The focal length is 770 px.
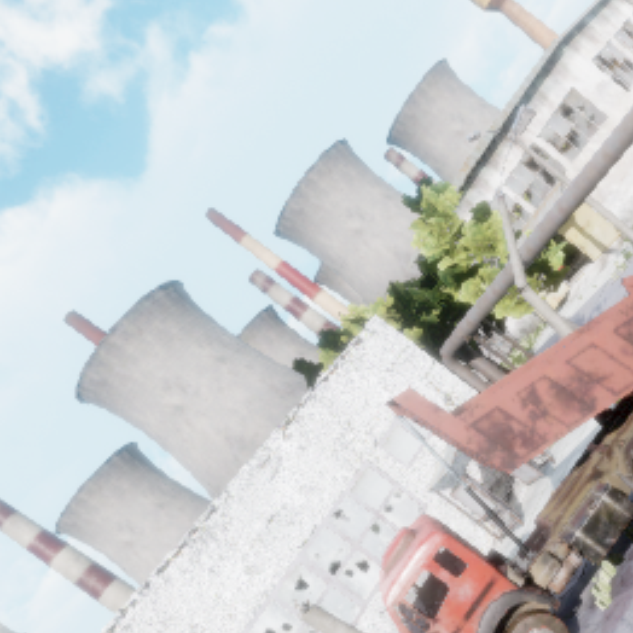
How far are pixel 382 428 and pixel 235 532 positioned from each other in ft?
20.0

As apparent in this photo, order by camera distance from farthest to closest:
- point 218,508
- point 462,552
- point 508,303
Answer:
point 508,303
point 218,508
point 462,552

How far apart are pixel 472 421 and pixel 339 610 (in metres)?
18.2

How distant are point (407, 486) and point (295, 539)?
418cm

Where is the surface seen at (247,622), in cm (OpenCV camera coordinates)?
(-173, 820, 2050)

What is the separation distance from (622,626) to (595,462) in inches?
146

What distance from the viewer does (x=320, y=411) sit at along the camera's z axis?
82.1 ft

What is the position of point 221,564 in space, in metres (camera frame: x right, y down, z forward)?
(-2.45, 6.81, 21.24)

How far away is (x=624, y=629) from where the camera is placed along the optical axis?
41.4 ft

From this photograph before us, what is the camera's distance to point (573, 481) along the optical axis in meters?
15.4

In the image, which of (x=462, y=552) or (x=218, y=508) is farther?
(x=218, y=508)

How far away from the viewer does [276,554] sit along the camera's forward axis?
21811 millimetres

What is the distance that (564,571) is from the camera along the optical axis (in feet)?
46.8

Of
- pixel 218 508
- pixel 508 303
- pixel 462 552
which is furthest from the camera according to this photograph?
pixel 508 303

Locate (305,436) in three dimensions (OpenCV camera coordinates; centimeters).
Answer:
(-19, 383, 2436)

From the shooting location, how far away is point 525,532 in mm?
22361

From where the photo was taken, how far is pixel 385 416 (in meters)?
25.7

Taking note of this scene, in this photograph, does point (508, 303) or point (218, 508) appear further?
point (508, 303)

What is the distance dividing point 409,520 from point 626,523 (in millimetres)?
18500

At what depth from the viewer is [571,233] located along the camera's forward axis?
47.4 m

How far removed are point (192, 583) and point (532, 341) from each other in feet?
112

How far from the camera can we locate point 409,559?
14.2 metres

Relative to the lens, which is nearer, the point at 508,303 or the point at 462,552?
the point at 462,552
